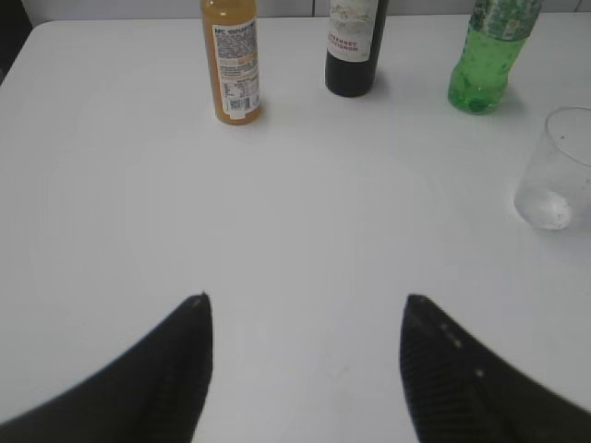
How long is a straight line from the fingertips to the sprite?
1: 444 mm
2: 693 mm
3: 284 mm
1
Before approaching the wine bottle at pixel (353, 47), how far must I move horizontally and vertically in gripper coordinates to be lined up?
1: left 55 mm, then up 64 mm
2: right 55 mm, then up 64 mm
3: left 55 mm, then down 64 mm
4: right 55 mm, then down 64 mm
2
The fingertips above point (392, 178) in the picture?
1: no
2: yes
1
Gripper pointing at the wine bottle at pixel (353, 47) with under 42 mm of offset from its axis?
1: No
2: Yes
1
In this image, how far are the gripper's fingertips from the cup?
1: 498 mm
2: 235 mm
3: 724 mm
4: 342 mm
4
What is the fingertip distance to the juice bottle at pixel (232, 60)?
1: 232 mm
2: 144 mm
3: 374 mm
3
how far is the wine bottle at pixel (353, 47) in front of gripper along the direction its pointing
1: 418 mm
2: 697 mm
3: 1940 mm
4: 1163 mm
1
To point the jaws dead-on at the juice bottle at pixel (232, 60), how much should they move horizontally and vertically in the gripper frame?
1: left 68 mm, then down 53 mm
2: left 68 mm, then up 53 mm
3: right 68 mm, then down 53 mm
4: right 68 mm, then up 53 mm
2
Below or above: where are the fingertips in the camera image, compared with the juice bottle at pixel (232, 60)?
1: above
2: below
2
